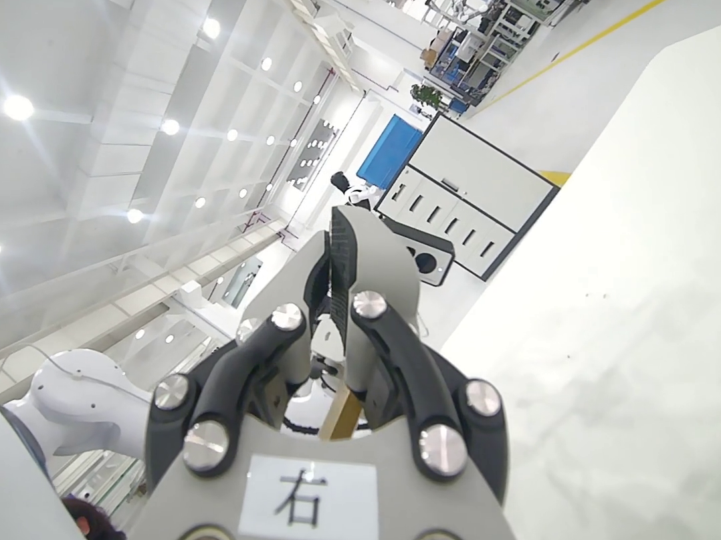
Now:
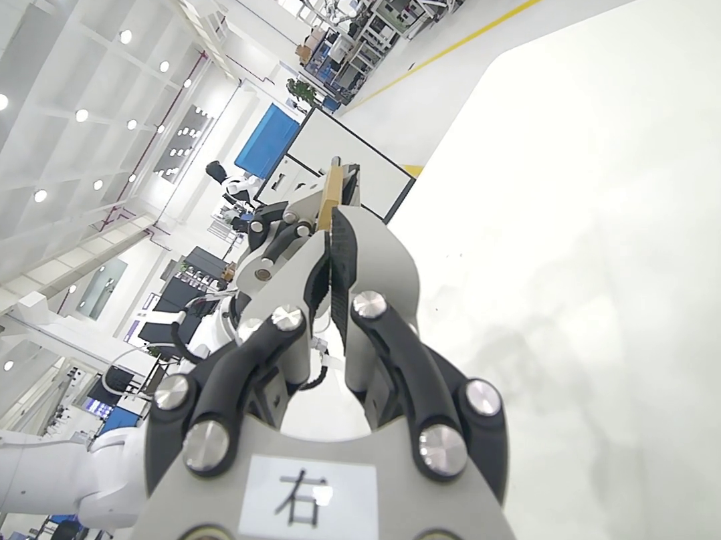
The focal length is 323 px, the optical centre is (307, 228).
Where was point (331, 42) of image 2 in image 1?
[459, 41]
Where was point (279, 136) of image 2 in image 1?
[400, 145]
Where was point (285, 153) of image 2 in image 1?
[407, 163]
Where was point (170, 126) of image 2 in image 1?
[302, 140]
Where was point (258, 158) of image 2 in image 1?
[379, 169]
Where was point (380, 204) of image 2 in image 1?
[513, 216]
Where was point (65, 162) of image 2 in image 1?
[215, 176]
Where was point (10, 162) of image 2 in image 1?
[176, 176]
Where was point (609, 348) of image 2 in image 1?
out of view
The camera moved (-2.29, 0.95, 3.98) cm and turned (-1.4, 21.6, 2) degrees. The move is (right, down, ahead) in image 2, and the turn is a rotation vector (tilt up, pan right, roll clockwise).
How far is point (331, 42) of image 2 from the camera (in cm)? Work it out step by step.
Match in image 1: (459, 41)
Lens distortion: small
Without the rotation = (459, 41) rotated by (1.4, -21.6, -2) degrees = (322, 45)
Parallax in x = 322 - 331 = -9 px, too small to triangulate
Estimated depth ≈ 523.9 cm
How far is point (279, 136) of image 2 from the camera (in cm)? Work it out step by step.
Match in image 1: (400, 145)
Lens distortion: small
Without the rotation = (400, 145) rotated by (1.4, -21.6, -2) degrees = (273, 138)
Parallax in x = 273 - 279 = -6 px, too small to triangulate
Estimated depth ≈ 206.2 cm
